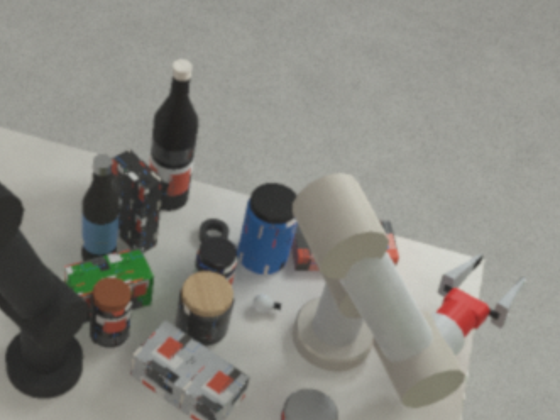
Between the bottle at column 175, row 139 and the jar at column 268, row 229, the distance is 21 cm.
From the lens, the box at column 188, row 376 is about 154 cm away.
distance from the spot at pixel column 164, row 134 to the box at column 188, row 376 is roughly 41 cm
